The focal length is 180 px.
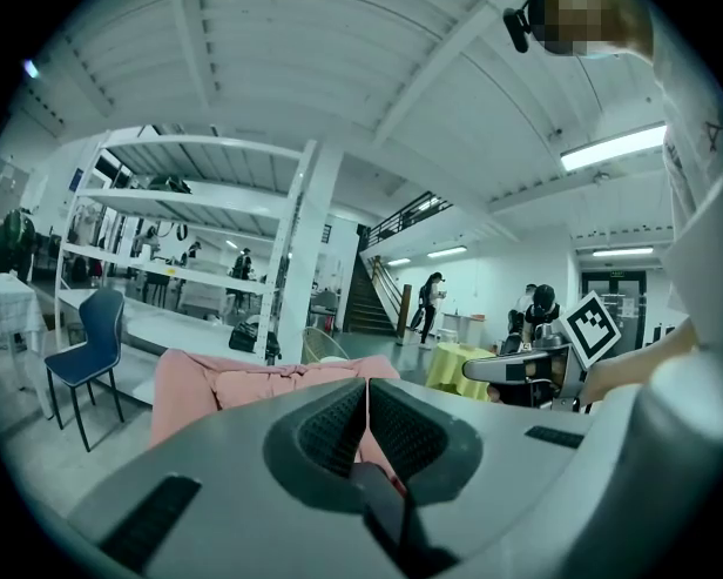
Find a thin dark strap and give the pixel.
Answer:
[386,510]

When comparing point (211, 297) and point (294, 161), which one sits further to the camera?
point (211, 297)

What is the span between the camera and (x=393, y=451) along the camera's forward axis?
0.072m

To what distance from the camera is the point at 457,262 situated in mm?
4178

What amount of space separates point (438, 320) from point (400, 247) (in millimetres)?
2133

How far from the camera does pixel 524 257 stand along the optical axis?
103.26 inches

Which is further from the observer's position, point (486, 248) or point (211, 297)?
point (486, 248)

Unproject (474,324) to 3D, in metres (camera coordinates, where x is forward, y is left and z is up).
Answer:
(3.171, -2.278, -0.713)

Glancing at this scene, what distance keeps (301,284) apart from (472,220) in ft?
10.305

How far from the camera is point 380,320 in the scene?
4.177 m

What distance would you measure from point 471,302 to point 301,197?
393.4 centimetres

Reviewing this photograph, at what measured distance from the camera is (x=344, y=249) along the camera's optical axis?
393.5 centimetres

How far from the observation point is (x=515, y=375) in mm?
143

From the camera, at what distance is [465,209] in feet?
7.558

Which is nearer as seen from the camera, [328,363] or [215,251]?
[328,363]

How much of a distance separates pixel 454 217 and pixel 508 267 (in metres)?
1.497

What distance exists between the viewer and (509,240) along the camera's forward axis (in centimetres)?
292.7

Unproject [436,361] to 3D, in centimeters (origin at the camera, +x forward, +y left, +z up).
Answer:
(151.4, -69.4, -67.1)
